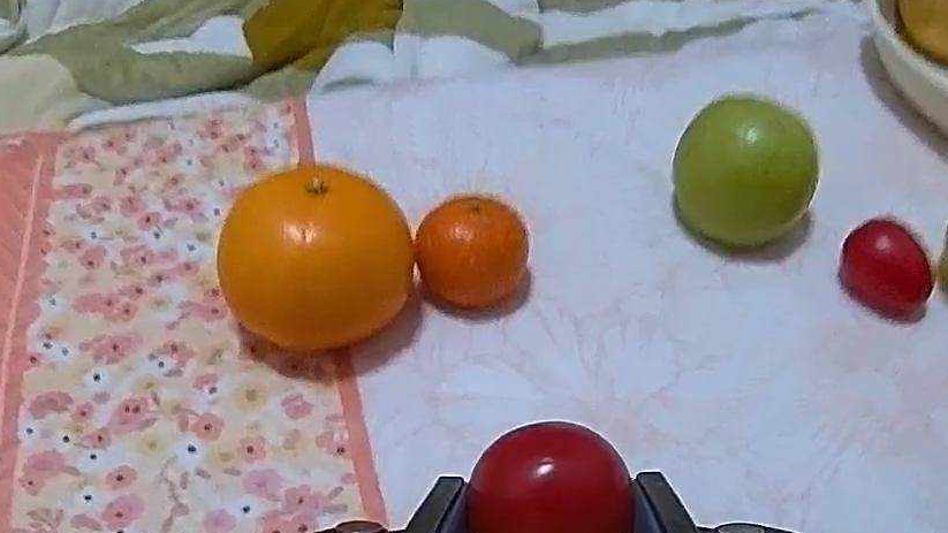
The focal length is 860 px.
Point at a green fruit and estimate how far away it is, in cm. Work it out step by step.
Pixel: (742, 168)
Endpoints: (718, 243), (770, 101)
Span in the image = √((770 − 718)² + (243 − 101)²) = 151 px
Real span ≈ 5.3 cm
Distance = focal length × real span ÷ span in the image = 860 × 5.3 ÷ 151 = 30.2 cm
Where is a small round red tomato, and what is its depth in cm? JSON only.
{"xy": [551, 489], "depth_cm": 13.9}
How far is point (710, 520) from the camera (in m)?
0.23
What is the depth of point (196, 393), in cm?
24.1
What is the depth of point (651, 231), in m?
0.31
